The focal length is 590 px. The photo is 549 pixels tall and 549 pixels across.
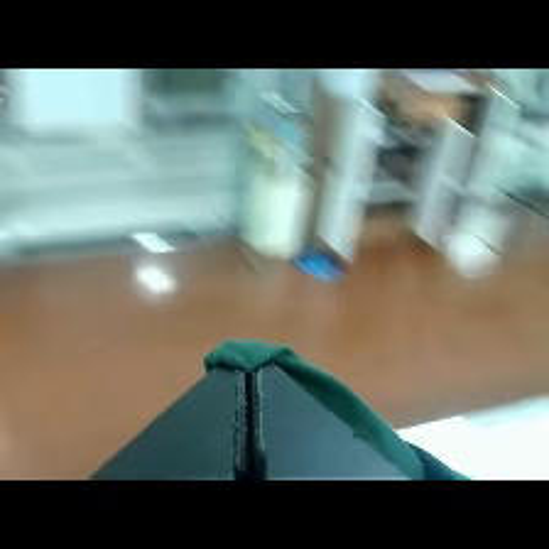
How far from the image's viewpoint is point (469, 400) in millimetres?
1009

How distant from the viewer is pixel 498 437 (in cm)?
93.9

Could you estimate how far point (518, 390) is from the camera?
1.04m

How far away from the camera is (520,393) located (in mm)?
1031

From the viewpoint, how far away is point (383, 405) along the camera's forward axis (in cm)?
99.1

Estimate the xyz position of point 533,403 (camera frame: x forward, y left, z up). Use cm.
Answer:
(101.2, -47.6, -20.5)

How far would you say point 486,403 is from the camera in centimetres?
100.6

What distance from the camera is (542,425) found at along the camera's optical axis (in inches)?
38.10

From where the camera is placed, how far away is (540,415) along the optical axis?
986mm

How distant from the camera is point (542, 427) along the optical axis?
96.2 cm
